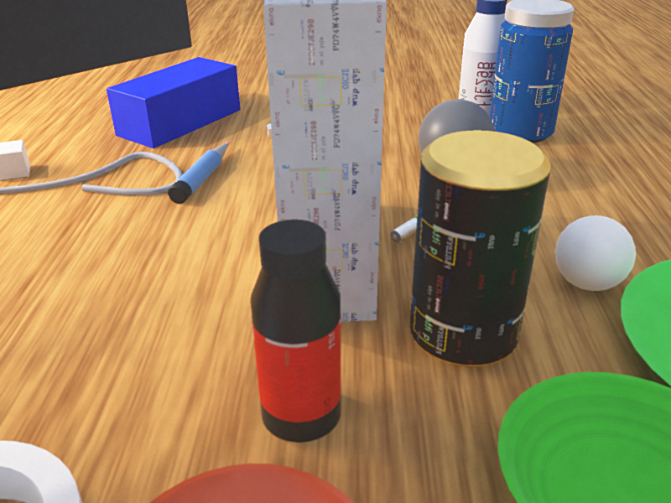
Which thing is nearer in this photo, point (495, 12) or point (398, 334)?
point (398, 334)

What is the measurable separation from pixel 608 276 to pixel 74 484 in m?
0.326

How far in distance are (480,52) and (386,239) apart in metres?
0.277

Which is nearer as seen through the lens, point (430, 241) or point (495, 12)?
point (430, 241)

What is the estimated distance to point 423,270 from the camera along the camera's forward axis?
0.362 meters

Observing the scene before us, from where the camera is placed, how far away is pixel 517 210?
323mm

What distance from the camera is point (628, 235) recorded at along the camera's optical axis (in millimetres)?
421

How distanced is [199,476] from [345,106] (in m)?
0.192

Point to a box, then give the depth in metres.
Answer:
(174, 101), 0.647 metres

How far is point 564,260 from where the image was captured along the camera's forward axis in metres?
0.427

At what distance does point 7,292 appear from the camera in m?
0.446

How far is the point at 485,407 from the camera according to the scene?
1.165 feet

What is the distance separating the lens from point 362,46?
32.3 centimetres

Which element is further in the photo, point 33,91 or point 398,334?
point 33,91

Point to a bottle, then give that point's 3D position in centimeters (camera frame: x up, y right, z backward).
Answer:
(481, 53), at (20.1, 14.8, -66.7)

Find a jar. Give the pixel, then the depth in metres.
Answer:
(531,68), 0.603 metres

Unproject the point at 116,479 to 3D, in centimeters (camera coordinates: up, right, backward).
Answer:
(-11.0, -10.6, -31.7)

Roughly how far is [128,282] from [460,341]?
0.762ft

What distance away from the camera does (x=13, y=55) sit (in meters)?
0.364

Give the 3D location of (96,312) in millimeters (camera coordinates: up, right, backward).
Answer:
(-40, -155, -428)
